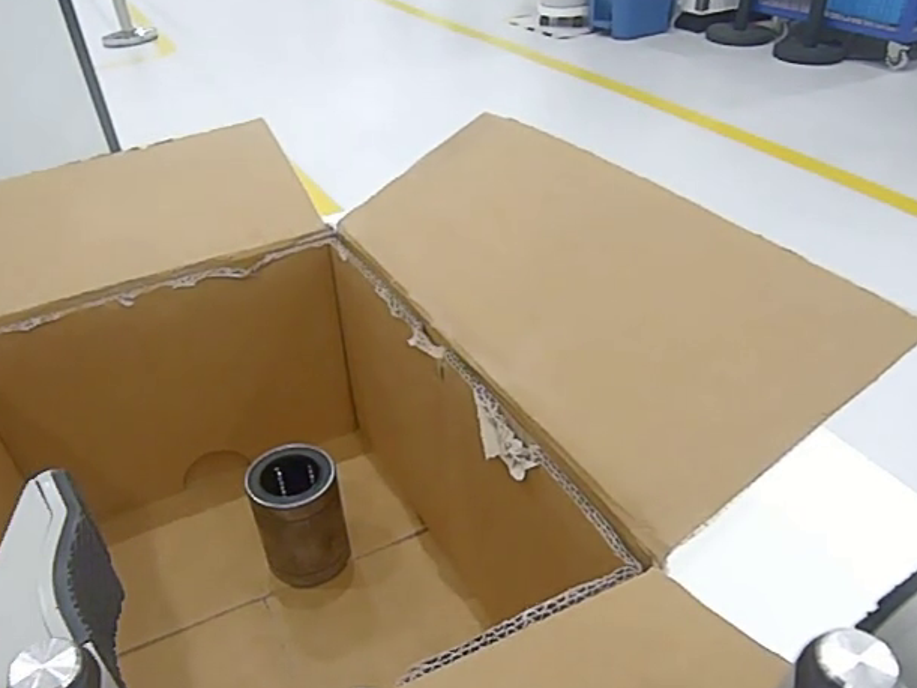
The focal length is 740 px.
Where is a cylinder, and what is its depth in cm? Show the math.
Location: (296, 482)
Opposite edges: (284, 447), (311, 585)
Span in the image = √((311 − 284)² + (585 − 447)²) = 141 px
Real span ≈ 8.2 cm
Depth = focal length × real span ÷ span in the image = 740 × 8.2 ÷ 141 = 43.0 cm
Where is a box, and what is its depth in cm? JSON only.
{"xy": [542, 367], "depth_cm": 30.8}
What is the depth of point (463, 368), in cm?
33.5
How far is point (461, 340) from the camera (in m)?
0.336
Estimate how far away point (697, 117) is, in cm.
267.7
